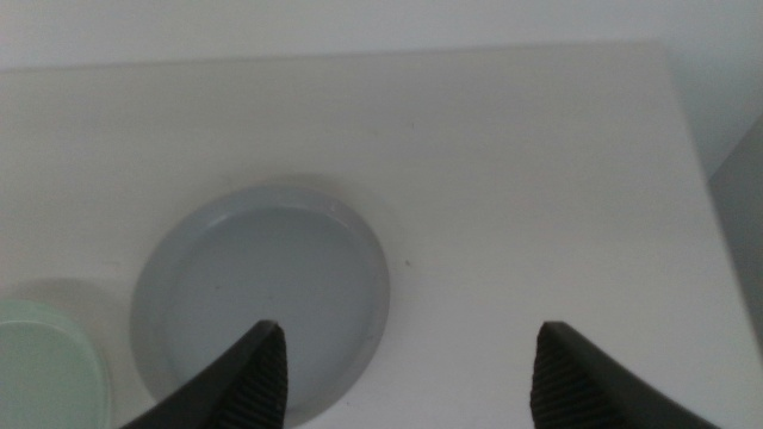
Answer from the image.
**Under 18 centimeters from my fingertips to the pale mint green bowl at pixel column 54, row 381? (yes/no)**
No.

